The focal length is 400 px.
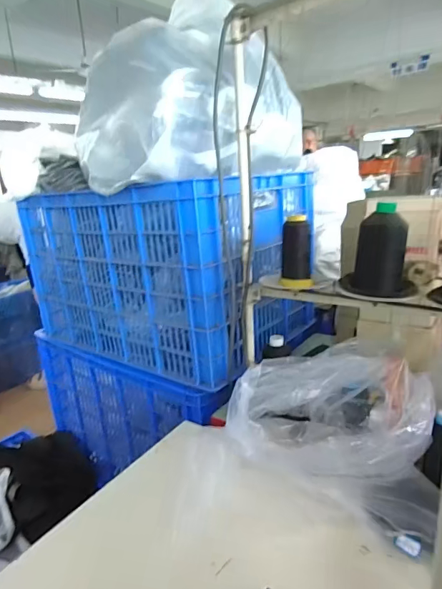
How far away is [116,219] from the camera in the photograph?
87.2cm

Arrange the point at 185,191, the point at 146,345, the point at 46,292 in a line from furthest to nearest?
the point at 46,292 > the point at 146,345 > the point at 185,191

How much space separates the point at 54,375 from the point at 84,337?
0.29m

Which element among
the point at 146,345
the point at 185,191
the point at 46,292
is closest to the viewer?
the point at 185,191

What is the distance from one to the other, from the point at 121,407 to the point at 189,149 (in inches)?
28.60

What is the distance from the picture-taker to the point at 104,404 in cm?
116.1

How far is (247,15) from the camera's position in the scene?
63.7 centimetres

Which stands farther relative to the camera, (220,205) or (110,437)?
(110,437)

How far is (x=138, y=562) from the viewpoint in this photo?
50.1 centimetres

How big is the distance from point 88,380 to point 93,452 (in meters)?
0.25

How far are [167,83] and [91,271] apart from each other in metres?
0.50

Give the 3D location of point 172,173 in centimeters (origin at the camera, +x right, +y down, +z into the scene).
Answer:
(-8.9, -22.0, 72.5)

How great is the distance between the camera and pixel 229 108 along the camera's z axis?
713mm

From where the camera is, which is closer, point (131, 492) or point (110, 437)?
point (131, 492)

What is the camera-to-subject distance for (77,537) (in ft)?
1.75

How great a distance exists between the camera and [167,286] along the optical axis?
82.5 cm

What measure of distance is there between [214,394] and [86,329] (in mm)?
450

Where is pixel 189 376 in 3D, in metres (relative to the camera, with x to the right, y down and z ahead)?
(-0.069, 0.178, 0.867)

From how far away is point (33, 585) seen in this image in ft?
1.58

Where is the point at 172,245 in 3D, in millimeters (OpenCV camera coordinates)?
(-97, -97, 787)

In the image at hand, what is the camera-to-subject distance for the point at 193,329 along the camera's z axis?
2.621 ft

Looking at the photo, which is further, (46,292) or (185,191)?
(46,292)

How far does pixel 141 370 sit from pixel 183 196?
18.68 inches
